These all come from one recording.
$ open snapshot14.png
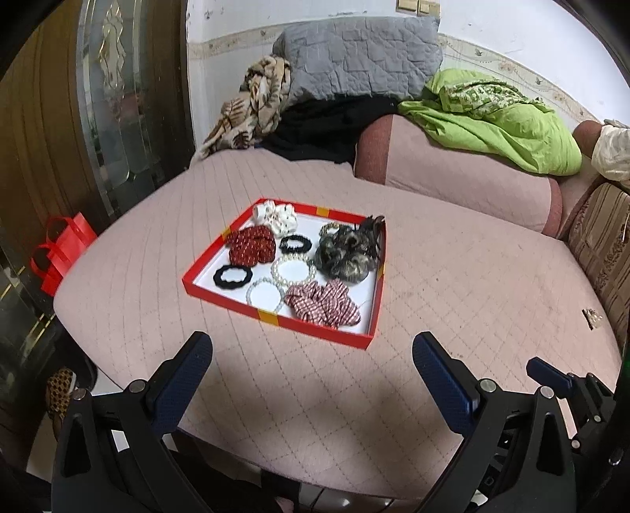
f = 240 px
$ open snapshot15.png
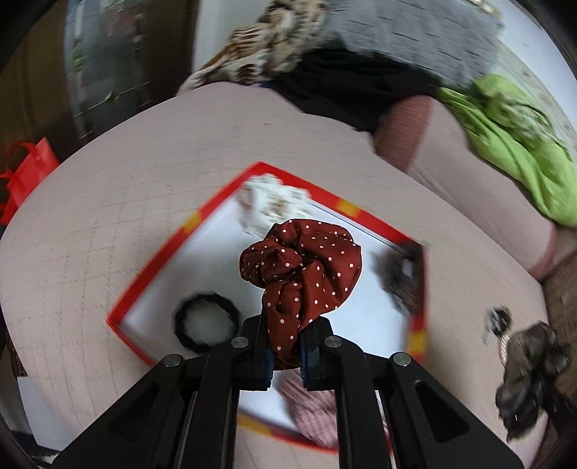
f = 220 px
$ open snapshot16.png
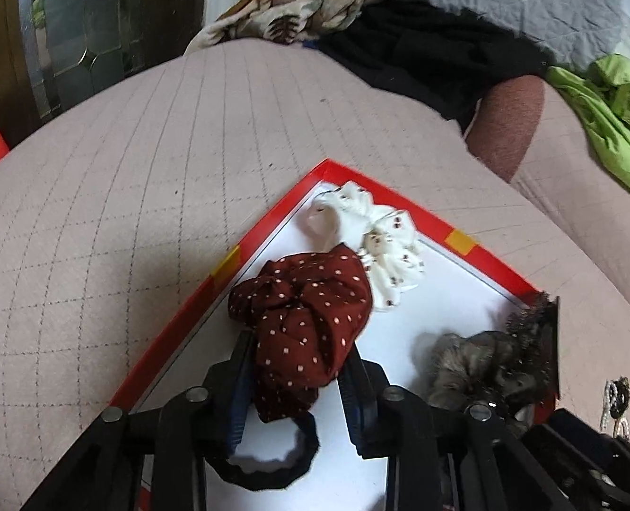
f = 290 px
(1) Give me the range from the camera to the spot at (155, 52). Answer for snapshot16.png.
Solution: 619 mm
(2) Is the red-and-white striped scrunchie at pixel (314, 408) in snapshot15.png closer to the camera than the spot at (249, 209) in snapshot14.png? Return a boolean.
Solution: true
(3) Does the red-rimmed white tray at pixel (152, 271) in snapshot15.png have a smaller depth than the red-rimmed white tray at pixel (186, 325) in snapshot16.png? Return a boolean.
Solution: false
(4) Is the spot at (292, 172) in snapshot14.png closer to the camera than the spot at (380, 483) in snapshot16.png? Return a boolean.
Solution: false
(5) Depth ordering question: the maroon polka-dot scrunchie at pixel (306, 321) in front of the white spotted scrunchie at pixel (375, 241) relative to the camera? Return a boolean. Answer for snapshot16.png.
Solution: true
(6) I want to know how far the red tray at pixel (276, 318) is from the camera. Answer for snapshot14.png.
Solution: 287 mm
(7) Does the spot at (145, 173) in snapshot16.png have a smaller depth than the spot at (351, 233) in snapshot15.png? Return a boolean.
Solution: true
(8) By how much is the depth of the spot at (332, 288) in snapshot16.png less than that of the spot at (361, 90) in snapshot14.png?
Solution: 536 mm
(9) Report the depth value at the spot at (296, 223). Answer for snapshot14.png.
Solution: 428 mm
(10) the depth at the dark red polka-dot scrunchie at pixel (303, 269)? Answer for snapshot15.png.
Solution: 99 mm
